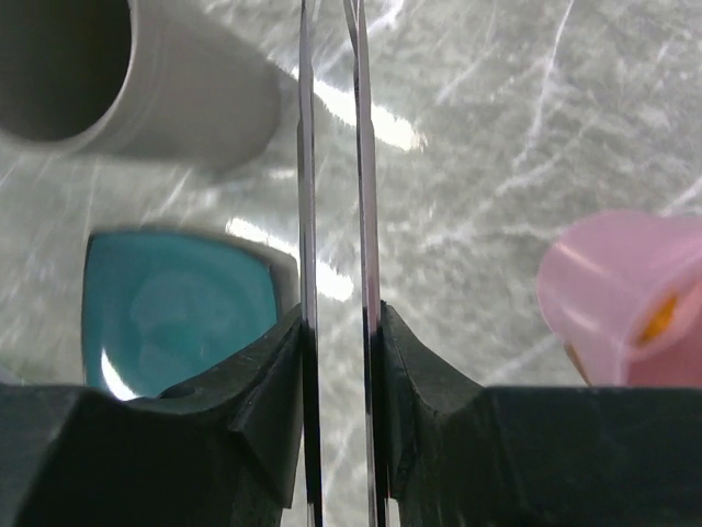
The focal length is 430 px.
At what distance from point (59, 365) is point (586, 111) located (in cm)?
50.3

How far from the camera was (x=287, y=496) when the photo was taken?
109 mm

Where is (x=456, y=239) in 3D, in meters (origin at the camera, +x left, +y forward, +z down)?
(-0.072, 0.317, -0.016)

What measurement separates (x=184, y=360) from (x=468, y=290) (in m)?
0.24

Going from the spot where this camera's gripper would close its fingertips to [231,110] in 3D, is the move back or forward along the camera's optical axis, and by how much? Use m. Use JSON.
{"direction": "forward", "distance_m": 0.122}

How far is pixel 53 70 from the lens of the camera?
24.7 centimetres

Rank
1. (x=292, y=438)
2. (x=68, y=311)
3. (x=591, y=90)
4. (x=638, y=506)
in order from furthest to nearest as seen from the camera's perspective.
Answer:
(x=68, y=311) → (x=591, y=90) → (x=292, y=438) → (x=638, y=506)

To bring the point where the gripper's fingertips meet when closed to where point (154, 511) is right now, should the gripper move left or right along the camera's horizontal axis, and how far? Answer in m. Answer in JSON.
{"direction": "left", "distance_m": 0.018}

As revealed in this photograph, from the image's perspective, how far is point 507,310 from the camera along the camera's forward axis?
317mm

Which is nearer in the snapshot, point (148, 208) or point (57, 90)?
point (57, 90)

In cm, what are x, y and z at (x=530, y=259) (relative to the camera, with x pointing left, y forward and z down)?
(-12.3, 30.8, -0.1)

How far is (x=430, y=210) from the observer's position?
0.32 metres

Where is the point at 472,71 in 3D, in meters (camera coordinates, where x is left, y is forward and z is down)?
(-0.078, 0.298, -0.131)

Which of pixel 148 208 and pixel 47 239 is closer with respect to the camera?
pixel 148 208

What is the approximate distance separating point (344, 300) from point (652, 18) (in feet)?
0.92

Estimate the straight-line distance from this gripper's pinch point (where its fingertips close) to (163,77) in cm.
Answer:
15.0

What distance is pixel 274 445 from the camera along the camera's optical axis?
0.09 metres

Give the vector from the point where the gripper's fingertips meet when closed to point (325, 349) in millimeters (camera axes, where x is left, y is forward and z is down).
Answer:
(22, 203, 54)

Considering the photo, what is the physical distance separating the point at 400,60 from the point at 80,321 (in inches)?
14.40

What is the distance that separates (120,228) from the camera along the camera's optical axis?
1.159 ft

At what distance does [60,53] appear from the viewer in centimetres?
24.9

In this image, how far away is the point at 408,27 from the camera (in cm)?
30.2

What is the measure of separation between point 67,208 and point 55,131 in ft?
0.59

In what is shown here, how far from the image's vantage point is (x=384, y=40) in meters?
0.31

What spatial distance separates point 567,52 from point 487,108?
0.06 metres

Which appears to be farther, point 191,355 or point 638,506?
point 191,355

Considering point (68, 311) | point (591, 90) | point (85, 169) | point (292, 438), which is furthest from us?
point (68, 311)
